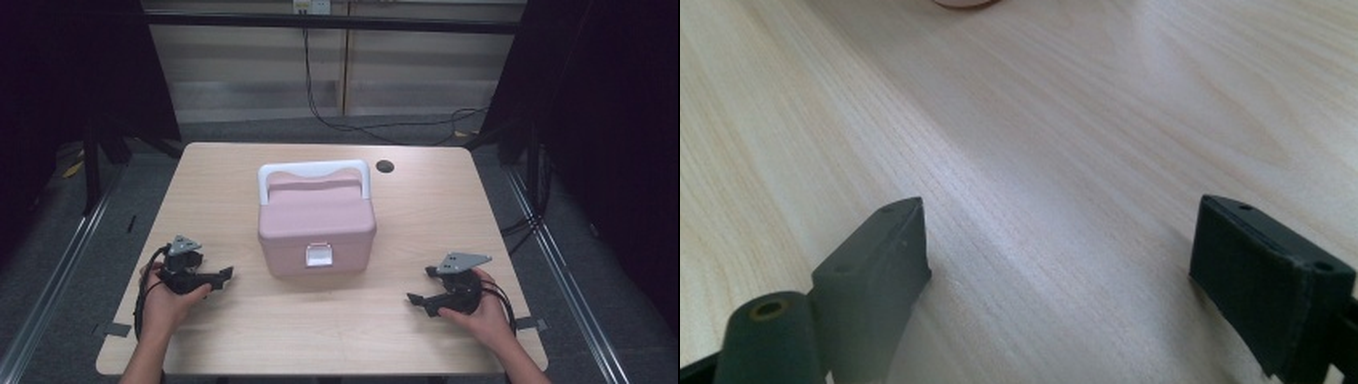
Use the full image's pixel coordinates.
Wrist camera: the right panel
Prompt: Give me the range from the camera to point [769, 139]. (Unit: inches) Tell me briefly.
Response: Estimated at 5.3 inches.

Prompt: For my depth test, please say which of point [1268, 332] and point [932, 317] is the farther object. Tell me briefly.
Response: Point [932, 317] is further away.

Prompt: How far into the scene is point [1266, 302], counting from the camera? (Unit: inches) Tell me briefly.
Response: 2.6 inches.

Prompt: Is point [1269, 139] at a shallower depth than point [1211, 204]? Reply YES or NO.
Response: NO

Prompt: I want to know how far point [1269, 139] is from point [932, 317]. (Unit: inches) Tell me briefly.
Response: Approximately 4.8 inches.

